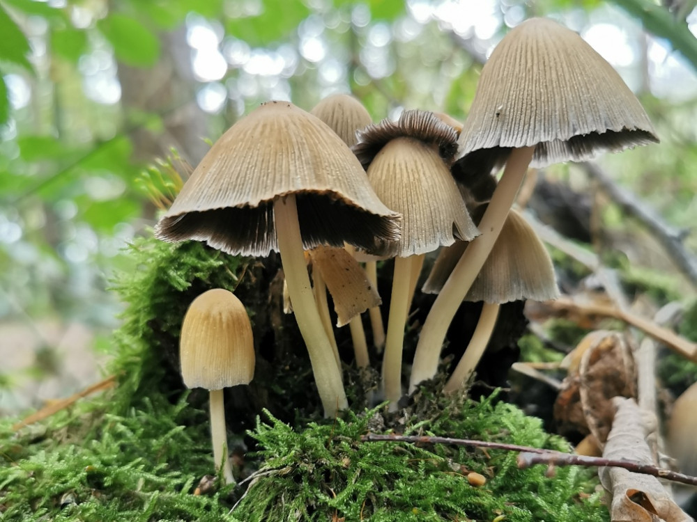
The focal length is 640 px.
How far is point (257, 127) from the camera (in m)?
0.084
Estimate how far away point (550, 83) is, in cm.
8.9
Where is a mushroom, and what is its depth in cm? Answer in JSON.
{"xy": [523, 129], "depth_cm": 8.7}
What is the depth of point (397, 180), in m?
0.093
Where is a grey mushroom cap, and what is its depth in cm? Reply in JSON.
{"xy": [272, 177], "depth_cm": 7.9}
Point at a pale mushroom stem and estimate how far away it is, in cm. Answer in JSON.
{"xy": [468, 268], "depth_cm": 10.0}
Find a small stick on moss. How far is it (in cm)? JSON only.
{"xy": [65, 403], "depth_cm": 12.6}
